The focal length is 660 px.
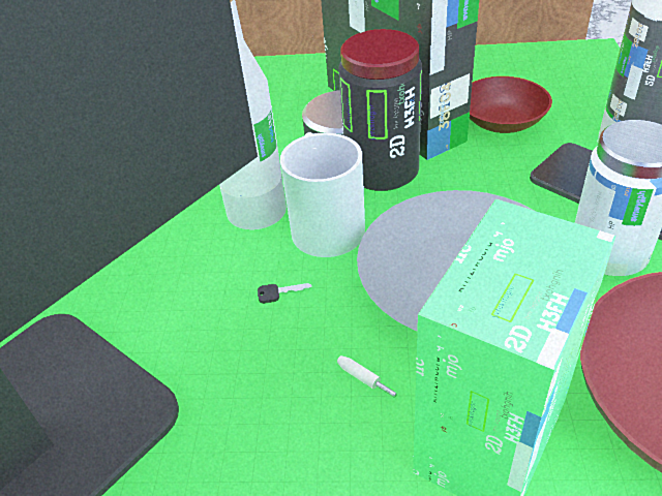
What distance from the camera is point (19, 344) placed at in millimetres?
540

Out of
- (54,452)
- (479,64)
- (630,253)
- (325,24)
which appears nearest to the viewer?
(54,452)

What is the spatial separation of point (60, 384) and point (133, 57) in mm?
256

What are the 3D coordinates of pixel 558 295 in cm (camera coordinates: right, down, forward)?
(11.5, 2.4, 33.4)

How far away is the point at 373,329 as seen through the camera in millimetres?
538

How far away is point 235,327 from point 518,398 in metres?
0.280

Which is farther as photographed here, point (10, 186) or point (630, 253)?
point (630, 253)

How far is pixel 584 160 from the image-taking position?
66.5 cm

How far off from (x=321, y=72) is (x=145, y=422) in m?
0.524

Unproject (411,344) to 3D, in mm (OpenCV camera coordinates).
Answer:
(64, 77, 524)

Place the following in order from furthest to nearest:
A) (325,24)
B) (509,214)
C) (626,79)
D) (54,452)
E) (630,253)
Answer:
(325,24), (626,79), (630,253), (54,452), (509,214)

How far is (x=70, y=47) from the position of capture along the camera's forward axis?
1.270ft

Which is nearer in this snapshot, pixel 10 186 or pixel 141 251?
pixel 10 186

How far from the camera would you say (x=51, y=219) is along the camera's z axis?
1.392ft

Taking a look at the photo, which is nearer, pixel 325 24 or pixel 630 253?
pixel 630 253

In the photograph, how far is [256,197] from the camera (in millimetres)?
611

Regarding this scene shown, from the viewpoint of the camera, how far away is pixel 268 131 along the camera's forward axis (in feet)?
1.897

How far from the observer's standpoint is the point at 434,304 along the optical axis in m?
0.336

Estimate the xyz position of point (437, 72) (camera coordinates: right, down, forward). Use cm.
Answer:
(10.1, -16.7, 63.1)

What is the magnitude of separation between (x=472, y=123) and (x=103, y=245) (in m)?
0.442

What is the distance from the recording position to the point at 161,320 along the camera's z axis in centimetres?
56.1

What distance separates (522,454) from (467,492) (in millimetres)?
77

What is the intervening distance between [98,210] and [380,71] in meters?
0.266
